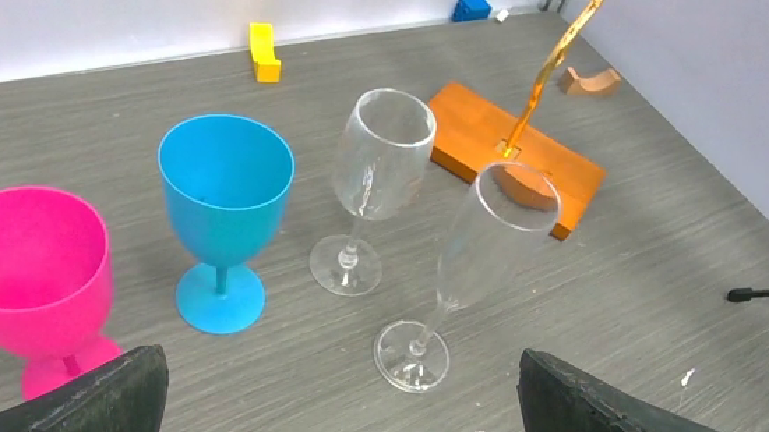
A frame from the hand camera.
To separate the pink goblet at pixel (24,273) from the blue goblet at pixel (226,159) by inserting the gripper between them, on which side of the pink goblet at pixel (24,273) does it enter in the image, right or left? right
Was the camera aimed too far left to have the pink goblet at pixel (24,273) centred? no
If your eyes travel up the frame, which of the blue goblet at pixel (226,159) or the pink goblet at pixel (24,273) is the final one they meet? the blue goblet
If the image is read out row by row starting from the top, is the blue goblet at pixel (226,159) reached before the pink goblet at pixel (24,273)? yes
